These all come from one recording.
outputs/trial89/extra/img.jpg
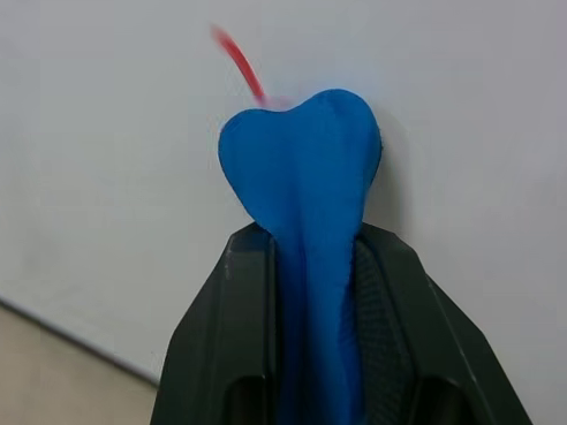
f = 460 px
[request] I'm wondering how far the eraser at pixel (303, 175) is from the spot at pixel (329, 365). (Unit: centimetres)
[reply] 3.6
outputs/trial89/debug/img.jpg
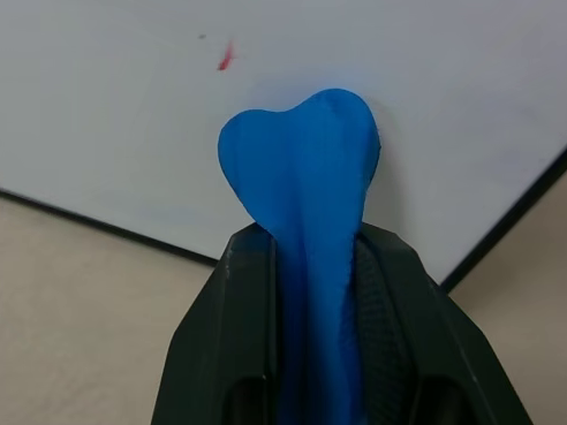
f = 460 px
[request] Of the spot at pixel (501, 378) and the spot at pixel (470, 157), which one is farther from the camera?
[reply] spot at pixel (470, 157)
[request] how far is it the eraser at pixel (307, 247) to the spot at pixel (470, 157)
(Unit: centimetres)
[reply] 5.1
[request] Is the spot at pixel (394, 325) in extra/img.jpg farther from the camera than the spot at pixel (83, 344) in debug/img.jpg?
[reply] no
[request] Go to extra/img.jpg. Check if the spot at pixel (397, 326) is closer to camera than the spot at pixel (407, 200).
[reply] yes
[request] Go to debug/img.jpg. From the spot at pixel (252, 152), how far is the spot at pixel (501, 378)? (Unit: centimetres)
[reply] 5.8
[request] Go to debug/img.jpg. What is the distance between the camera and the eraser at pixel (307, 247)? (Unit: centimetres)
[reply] 8.7
